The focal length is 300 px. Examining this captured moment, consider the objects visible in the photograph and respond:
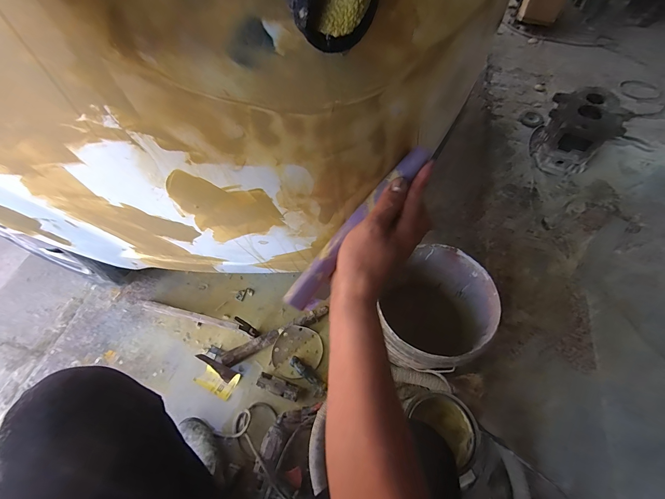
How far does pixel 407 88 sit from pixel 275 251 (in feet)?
0.862

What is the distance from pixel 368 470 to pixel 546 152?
49.44 inches

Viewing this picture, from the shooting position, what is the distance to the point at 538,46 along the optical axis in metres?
1.628

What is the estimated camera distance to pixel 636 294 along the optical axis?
0.905 m

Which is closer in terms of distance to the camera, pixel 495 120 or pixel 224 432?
pixel 224 432

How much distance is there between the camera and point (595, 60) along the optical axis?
151.6 cm

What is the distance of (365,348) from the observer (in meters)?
0.316

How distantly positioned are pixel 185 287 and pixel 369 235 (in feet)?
2.782

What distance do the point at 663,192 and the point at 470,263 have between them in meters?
1.002

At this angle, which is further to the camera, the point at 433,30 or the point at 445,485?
the point at 445,485

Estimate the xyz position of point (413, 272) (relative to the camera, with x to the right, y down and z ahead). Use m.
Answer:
(0.236, 0.066, 0.880)

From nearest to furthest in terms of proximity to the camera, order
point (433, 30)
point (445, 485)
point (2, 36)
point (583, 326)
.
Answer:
1. point (2, 36)
2. point (433, 30)
3. point (445, 485)
4. point (583, 326)

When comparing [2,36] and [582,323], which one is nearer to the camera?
[2,36]

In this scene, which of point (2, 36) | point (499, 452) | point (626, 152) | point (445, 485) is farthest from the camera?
point (626, 152)

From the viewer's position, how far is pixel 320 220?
1.163ft

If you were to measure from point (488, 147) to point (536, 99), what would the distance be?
445 millimetres

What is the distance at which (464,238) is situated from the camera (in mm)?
1018

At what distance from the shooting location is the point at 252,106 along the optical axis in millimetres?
228

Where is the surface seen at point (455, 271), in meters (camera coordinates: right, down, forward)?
(0.309, 0.055, 0.761)

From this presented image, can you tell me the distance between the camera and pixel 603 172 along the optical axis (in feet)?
3.669

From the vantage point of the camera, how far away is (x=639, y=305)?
0.880 m

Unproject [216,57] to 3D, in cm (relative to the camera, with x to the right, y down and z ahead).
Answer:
(-7.9, -13.1, 20.6)

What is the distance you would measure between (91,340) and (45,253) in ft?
0.950
